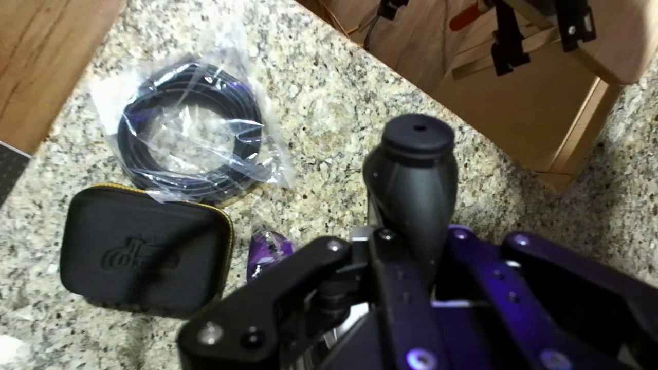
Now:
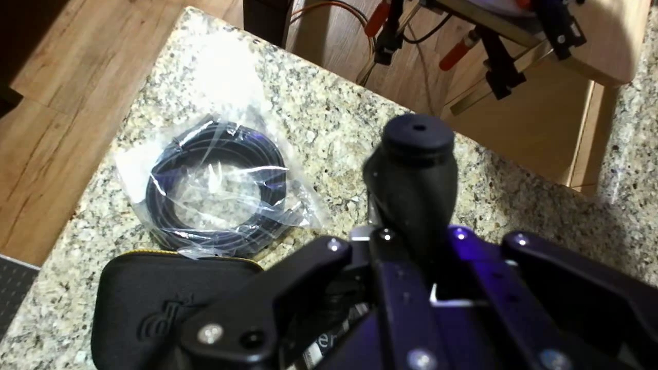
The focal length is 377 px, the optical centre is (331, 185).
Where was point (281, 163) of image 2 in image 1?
[258, 116]
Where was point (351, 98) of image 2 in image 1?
[342, 55]
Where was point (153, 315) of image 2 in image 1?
[117, 248]
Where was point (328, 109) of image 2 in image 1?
[316, 64]
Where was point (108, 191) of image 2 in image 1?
[82, 118]
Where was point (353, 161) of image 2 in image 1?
[333, 123]
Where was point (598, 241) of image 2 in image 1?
[555, 233]
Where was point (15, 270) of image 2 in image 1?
[5, 154]
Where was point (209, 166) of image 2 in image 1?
[186, 108]
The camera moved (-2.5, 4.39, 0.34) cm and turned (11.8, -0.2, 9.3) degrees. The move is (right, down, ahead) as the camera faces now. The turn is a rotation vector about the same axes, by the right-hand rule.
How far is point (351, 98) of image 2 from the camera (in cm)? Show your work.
Match in image 1: (342, 55)
Lens distortion: small
Corrected for the turn = (342, 55) rotated by (-11.8, 0.2, -9.3) degrees = (329, 137)
Parallax in y = 137 − 98 = 39 px
Pixels from centre = 137 − 185 = -48 px
Depth = (focal length × move down − pixels from centre × move ahead) ÷ parallax = (377 × 4.39 − (-48) × 0.34) ÷ 39 = (1655.03 − (-16.32)) ÷ 39 = 1671.35 ÷ 39 = 42.9 cm
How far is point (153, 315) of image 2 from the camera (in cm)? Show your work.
Match in image 1: (117, 248)
Lens distortion: small
Corrected for the turn = (117, 248) rotated by (-11.8, 0.2, -9.3) degrees = (125, 368)
Parallax in y = 368 − 315 = 53 px
Pixels from centre = 368 − 185 = 183 px
Depth = (focal length × move down − pixels from centre × move ahead) ÷ parallax = (377 × 4.39 − 183 × 0.34) ÷ 53 = (1655.03 − 62.22) ÷ 53 = 1592.81 ÷ 53 = 30.1 cm
